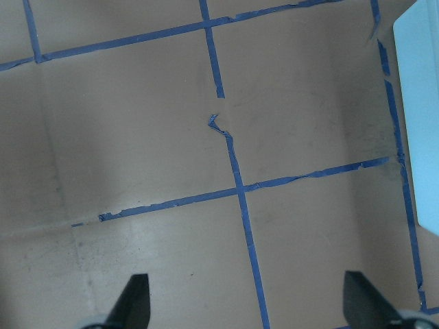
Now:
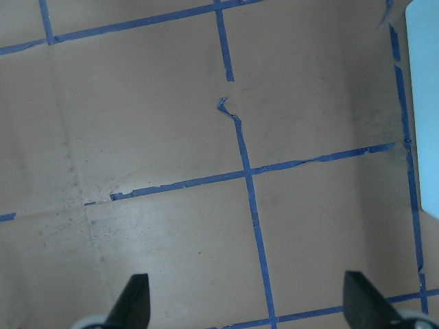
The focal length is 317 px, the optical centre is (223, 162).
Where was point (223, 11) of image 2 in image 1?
[213, 28]
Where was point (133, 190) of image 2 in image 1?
[122, 210]
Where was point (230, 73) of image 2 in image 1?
[220, 90]
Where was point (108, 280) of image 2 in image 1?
[95, 305]
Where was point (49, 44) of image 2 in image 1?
[37, 62]
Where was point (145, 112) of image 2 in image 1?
[135, 130]
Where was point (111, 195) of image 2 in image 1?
[99, 216]
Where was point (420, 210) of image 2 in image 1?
[417, 226]
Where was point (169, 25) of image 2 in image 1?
[159, 42]
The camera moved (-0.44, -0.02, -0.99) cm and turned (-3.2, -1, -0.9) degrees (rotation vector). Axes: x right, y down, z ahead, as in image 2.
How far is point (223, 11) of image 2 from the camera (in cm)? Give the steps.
Match in image 1: (213, 28)
Lens distortion: small
Without the rotation = (213, 28) rotated by (3.2, 1, 0.9) degrees = (221, 7)
Parallax in y = 7 - 11 = -4 px, too small to triangulate
Depth ≈ 44.3 cm
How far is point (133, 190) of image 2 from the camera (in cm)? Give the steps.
Match in image 1: (122, 210)
Lens distortion: small
Without the rotation = (122, 210) rotated by (3.2, 1, 0.9) degrees = (128, 190)
Parallax in x = 128 - 133 = -5 px, too small to triangulate
Depth ≈ 47.7 cm
